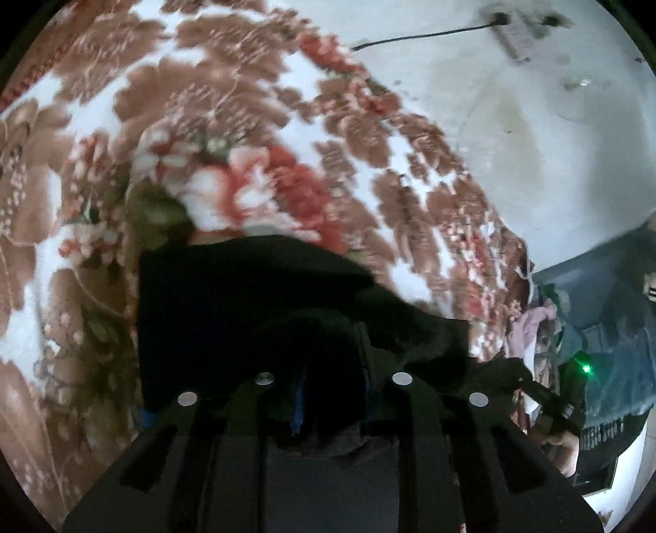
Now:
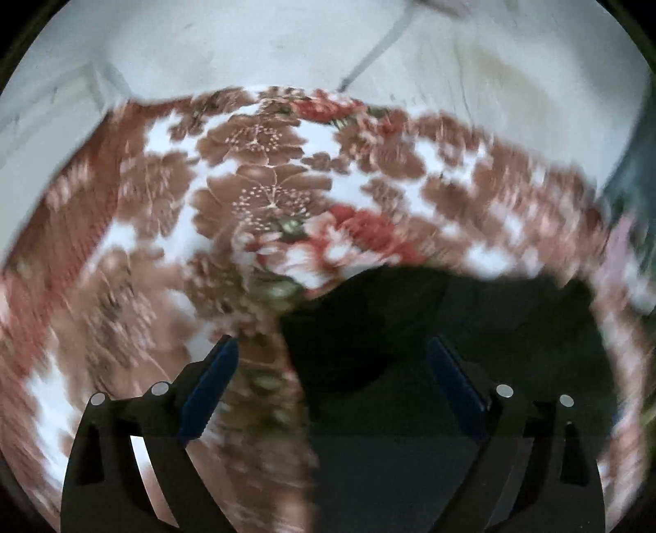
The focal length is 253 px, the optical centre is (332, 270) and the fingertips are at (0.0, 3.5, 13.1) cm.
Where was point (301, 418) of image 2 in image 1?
[133, 394]
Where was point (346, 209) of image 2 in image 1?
[287, 156]
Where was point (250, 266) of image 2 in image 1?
[144, 172]
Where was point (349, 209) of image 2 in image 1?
[291, 158]
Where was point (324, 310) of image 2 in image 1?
[199, 267]
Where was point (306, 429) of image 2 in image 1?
[135, 410]
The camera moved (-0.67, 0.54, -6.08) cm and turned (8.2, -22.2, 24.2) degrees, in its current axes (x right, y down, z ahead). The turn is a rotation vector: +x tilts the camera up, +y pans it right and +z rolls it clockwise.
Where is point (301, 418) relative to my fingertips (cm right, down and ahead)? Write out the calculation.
Match in image 1: (133, 394)
Lens distortion: too large to triangulate
Depth ≈ 18.4 cm
Right of the camera ≈ -2.5 cm
Down from the camera ≈ 12.4 cm
Offset = (right, down, depth) - fingertips = (-2.5, 12.4, 18.4) - (0.0, 3.5, 13.1) = (-2.5, 8.9, 5.3) cm
Would closing now pinch that exact spot? no
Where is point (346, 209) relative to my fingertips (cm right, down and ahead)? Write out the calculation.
Match in image 1: (287, 156)
Lens distortion: small
With the camera's turn undone = (287, 156) rotated by (-8.2, 22.2, -24.2) degrees = (350, 205)
Parallax in x = 350 - 346 = 4 px, too small to triangulate
Depth ≈ 33.6 cm
Right of the camera ≈ 1.9 cm
Down from the camera ≈ -8.3 cm
Offset = (right, down, depth) - fingertips = (1.9, -8.3, 33.6) - (0.0, 3.5, 13.1) = (1.9, -11.8, 20.5) cm
Would closing now pinch that exact spot? no
